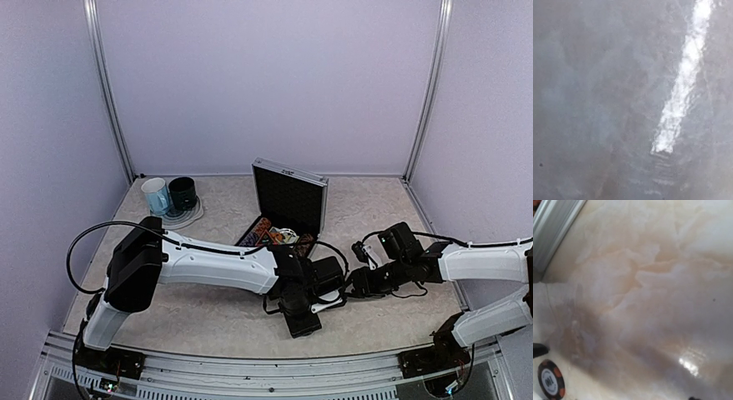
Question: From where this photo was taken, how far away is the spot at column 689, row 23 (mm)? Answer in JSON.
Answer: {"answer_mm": 85}

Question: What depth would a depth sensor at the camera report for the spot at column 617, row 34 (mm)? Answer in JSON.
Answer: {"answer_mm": 82}

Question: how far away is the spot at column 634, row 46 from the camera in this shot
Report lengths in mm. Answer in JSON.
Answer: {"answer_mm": 83}

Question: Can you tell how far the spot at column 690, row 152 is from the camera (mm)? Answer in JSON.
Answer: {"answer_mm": 90}

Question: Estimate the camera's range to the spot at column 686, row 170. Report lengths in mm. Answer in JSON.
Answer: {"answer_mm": 91}

